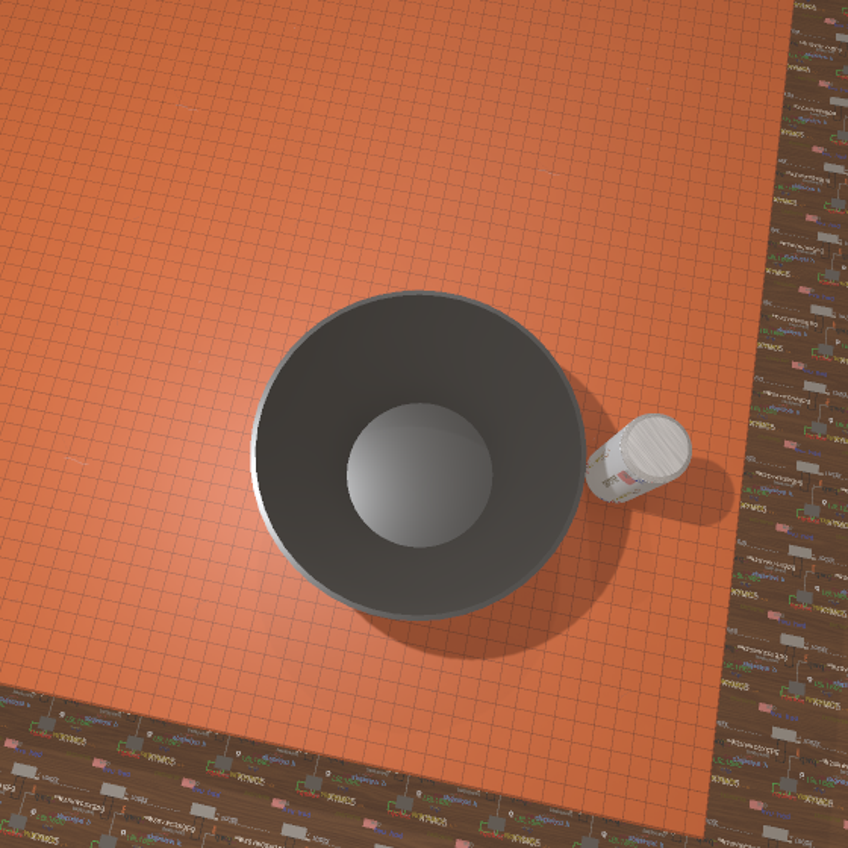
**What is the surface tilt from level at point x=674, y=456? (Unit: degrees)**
0

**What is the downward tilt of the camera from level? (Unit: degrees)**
77

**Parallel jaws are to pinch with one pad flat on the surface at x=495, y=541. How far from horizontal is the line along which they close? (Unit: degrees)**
25

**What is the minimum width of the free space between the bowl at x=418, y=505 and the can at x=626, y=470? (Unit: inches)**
1.0

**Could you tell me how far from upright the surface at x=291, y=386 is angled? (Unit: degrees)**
21

